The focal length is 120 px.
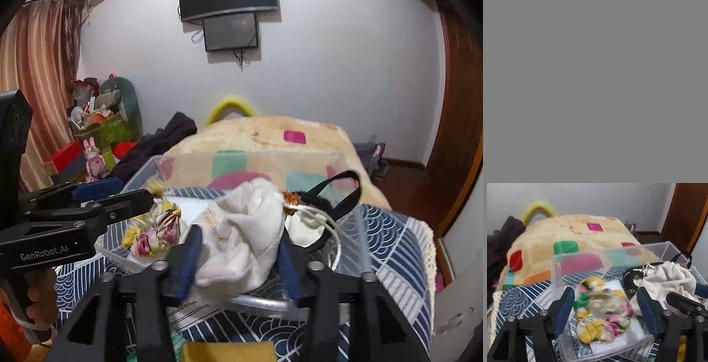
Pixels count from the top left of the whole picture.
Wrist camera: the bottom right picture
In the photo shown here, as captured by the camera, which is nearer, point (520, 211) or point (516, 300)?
point (516, 300)

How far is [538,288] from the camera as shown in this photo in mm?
224

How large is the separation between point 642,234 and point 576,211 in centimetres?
128.3

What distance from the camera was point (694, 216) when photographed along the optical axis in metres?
1.249

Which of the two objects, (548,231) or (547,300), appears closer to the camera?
(547,300)

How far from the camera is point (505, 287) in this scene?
1.135ft

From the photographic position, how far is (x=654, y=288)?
16.5 cm

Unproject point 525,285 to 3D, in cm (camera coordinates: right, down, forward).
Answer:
(-15.8, 3.4, 23.1)

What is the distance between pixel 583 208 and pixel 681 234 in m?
1.649

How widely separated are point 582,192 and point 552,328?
1484mm

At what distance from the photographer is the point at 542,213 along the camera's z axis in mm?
1184

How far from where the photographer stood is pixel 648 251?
0.237 meters

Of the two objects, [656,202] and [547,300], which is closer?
[547,300]

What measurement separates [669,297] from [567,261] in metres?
0.166

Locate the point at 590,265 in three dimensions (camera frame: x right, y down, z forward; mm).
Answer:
(-13, -12, 218)

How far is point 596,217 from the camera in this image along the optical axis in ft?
2.534

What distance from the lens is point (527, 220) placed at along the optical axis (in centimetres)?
114.9
